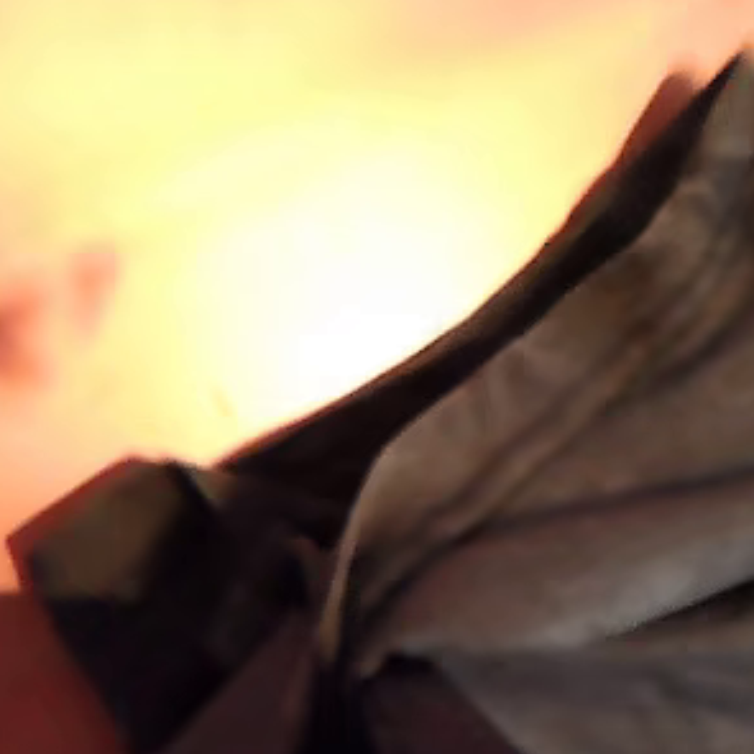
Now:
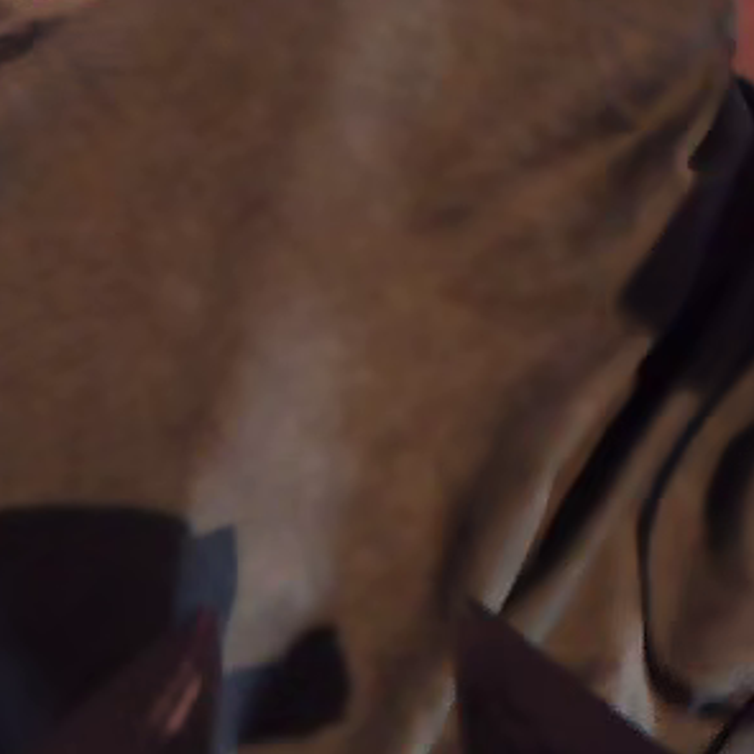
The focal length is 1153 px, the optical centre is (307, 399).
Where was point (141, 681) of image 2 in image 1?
on the gripper
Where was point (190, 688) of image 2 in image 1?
on the gripper
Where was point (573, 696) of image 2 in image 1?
on the gripper
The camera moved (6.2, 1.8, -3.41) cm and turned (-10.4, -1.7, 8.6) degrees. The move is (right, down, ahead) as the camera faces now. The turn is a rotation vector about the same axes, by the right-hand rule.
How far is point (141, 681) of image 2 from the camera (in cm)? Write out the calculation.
In image 1: it moves with the camera, so can't triangulate
Depth by eye ≈ 11.1 cm
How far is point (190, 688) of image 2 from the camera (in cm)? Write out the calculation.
In image 1: it moves with the camera, so can't triangulate
Depth by eye ≈ 11.1 cm
